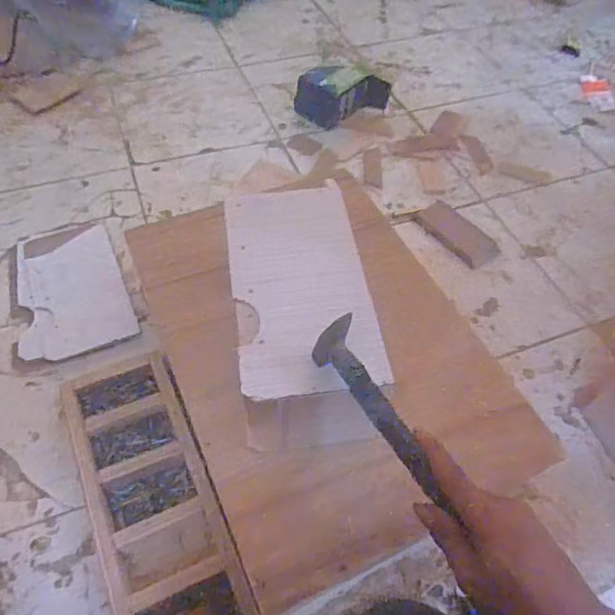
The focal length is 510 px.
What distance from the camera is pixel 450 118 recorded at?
108.6 cm

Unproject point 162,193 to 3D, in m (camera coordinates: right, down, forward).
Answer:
(-0.260, -0.205, 0.913)

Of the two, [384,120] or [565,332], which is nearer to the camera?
[565,332]

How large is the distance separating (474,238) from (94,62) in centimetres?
89.6

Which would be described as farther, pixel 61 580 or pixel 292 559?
pixel 61 580

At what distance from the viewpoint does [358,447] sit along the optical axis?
512 mm

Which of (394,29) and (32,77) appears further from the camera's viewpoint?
(394,29)

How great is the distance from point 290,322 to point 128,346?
13.48 inches

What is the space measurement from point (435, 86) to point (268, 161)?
479 millimetres

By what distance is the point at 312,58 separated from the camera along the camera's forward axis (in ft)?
4.160

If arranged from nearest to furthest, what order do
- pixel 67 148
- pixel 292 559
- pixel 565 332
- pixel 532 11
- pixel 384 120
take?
pixel 292 559, pixel 565 332, pixel 67 148, pixel 384 120, pixel 532 11

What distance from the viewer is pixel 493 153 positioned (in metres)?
1.014

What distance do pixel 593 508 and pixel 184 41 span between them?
1.207 m

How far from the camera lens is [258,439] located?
0.516 m

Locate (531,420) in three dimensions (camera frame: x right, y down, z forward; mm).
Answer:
(238, 121, 539)

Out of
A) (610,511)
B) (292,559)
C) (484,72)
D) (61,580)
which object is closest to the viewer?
(292,559)

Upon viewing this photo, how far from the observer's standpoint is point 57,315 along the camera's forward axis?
2.424ft

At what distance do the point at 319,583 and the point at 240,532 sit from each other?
0.279 feet

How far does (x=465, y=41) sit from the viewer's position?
124.6 cm

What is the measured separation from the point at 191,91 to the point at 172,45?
15.7 centimetres

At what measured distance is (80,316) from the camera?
740 millimetres

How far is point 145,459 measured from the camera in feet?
2.023

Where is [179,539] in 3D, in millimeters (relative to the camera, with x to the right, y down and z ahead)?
(-150, 271, 592)
